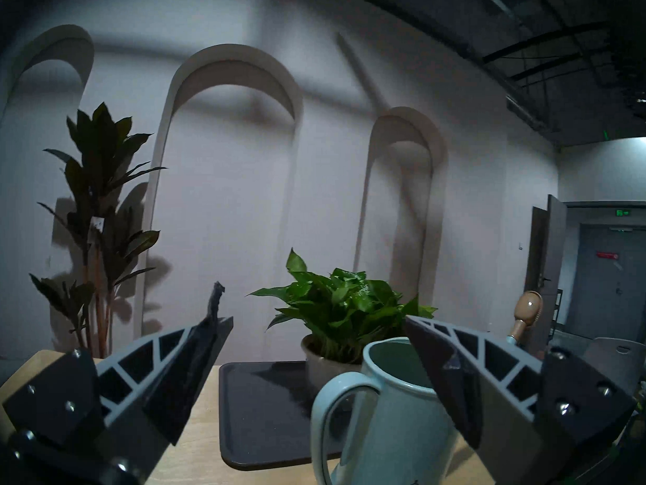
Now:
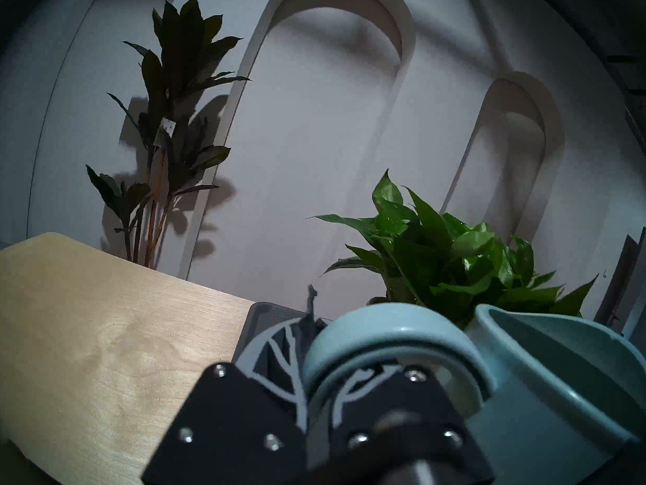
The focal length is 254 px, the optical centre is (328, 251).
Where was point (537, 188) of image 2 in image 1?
[433, 198]
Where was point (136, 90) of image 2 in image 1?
[60, 192]
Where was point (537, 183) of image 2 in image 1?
[432, 194]
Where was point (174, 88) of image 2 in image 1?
[97, 187]
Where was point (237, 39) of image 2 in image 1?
[147, 135]
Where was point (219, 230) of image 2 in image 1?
[161, 307]
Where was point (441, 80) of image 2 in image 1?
[330, 134]
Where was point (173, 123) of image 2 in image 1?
[101, 219]
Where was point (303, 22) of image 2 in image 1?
[203, 103]
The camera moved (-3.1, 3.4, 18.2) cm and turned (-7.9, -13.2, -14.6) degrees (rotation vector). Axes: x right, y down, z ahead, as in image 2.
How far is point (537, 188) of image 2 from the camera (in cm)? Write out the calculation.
Same point in image 1: (433, 198)
Lens distortion: too large to triangulate
Depth ≈ 176.4 cm
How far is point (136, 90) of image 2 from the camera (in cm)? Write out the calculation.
Same point in image 1: (60, 192)
Lens distortion: too large to triangulate
Depth ≈ 123.2 cm
